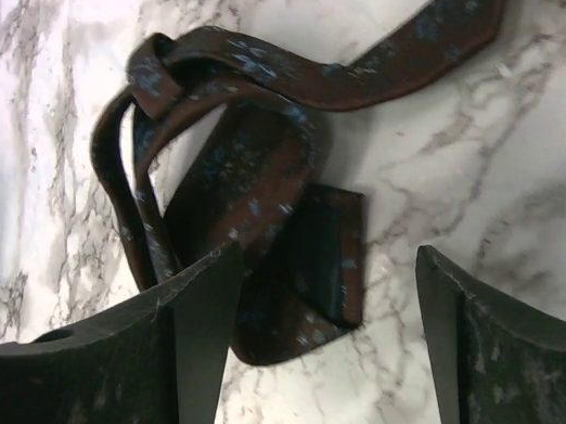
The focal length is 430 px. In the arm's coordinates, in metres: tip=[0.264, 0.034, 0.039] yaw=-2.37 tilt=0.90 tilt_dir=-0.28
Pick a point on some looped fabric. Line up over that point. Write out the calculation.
Looped fabric: at (247, 192)
Going straight down, the gripper lands at: (359, 245)
Gap right in the picture ≈ -0.043 m
Gap up in the picture ≈ 0.021 m
Picture right, in the arm's axes = (cos(yaw), sin(yaw)) = (cos(-2.37), sin(-2.37)) = (-0.717, -0.697)
Picture up, in the arm's axes = (-sin(yaw), cos(yaw)) = (0.697, -0.717)
Move = gap right · picture right + gap up · picture up = -0.043 · (-0.717, -0.697) + 0.021 · (0.697, -0.717) = (0.045, 0.015) m
Target = tip + move = (0.264, 0.034) + (0.045, 0.015) = (0.309, 0.049) m
Distance to move = √(0.045² + 0.015²) = 0.047 m
Lined up before moving (within 0.02 m)? 0.047 ≥ 0.02, so no
